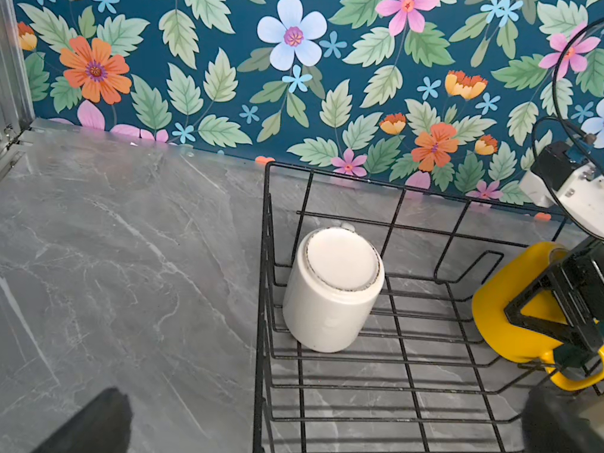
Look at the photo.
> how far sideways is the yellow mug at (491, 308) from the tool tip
Right 0.155 meters.
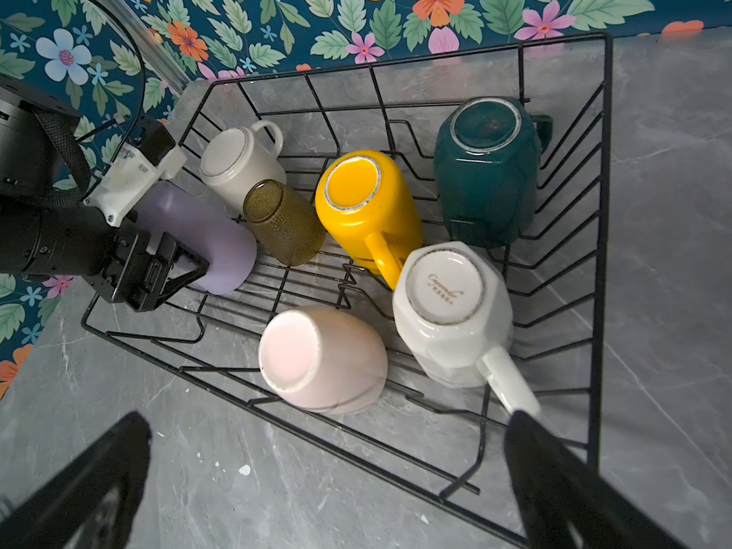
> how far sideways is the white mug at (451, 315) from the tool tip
Right 0.078 meters.
